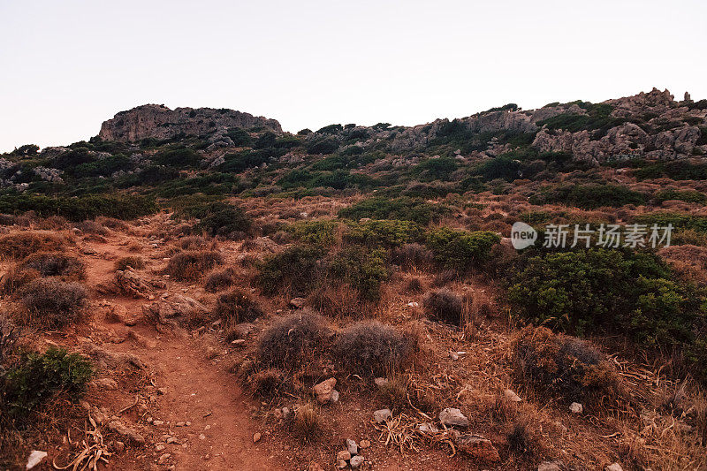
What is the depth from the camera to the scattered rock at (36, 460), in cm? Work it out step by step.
Edge pixels: (26, 470), (46, 451)
True size across the line of sight: about 22.6 cm
Size in the image = sqrt((46 - 26)^2 + (470 - 451)^2) = 28 px
Focal length: about 310 px
Distance = focal length * true size / size in the image = 310 * 22.6 / 28 = 250.2 cm
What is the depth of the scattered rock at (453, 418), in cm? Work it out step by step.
Edge pixels: (438, 416), (467, 418)
True size across the line of sight: about 31.4 cm
Size in the image = sqrt((467 - 438)^2 + (418 - 416)^2) = 29 px
Distance = focal length * true size / size in the image = 310 * 31.4 / 29 = 335.7 cm
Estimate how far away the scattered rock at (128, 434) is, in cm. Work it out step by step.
Edge pixels: (109, 422), (144, 443)
True size across the line of sight: about 40.8 cm
Size in the image = sqrt((144 - 109)^2 + (443 - 422)^2) = 41 px
Distance = focal length * true size / size in the image = 310 * 40.8 / 41 = 308.5 cm
